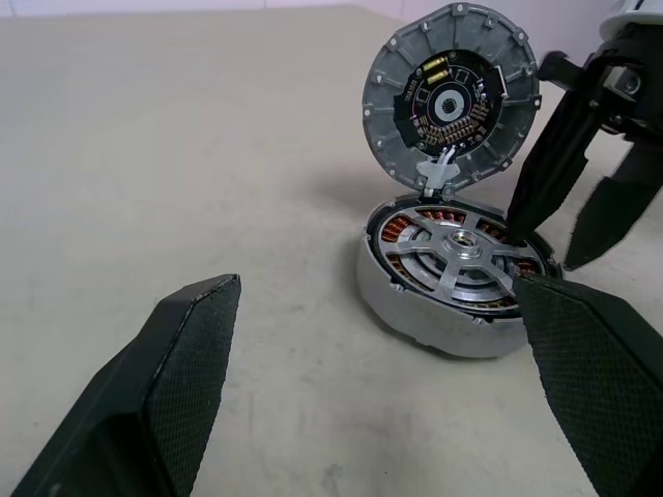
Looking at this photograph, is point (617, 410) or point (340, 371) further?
point (340, 371)

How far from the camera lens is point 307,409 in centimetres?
15.5

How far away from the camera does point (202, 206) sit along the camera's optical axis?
0.800 feet

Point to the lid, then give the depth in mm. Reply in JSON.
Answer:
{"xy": [450, 97], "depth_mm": 202}

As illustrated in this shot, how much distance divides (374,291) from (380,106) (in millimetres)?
91

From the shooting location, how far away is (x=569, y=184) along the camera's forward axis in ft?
0.626

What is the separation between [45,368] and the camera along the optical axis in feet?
0.507

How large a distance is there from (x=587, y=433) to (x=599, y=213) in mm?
155

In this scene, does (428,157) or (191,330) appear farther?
(428,157)

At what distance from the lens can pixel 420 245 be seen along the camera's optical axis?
0.637 ft

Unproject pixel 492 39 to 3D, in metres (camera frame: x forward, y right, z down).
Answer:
(0.181, 0.071, -0.094)

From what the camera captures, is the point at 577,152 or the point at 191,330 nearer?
the point at 191,330

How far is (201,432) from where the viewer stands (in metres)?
0.076

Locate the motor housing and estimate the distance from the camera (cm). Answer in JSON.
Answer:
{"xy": [415, 316], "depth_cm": 17.5}

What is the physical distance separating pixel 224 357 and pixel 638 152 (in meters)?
0.201

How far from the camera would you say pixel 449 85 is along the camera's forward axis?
19.8cm

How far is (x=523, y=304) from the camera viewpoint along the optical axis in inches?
3.90

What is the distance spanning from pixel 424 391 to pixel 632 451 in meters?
0.107

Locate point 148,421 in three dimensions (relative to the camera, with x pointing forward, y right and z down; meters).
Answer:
(0.058, -0.026, 0.025)
